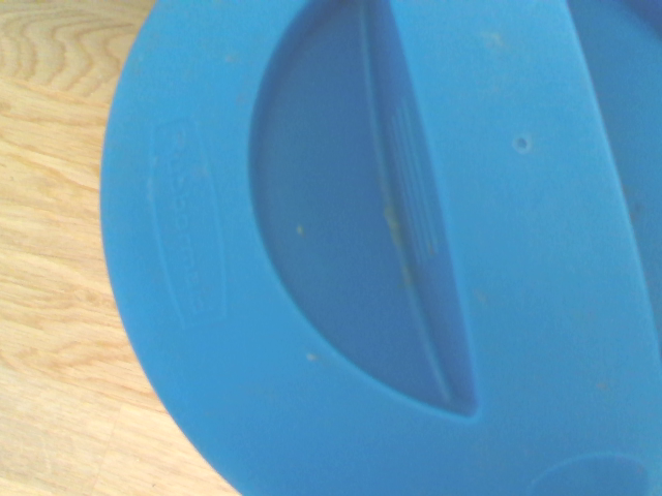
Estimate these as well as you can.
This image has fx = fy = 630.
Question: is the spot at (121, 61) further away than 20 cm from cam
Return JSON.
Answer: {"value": true}

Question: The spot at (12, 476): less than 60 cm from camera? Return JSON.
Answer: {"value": true}

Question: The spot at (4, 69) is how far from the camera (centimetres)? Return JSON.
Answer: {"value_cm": 35.7}

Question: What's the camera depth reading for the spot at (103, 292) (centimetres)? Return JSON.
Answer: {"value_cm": 33.8}

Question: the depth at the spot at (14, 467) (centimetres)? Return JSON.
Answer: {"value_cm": 32.2}

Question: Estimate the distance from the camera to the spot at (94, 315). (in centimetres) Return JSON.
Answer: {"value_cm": 33.6}

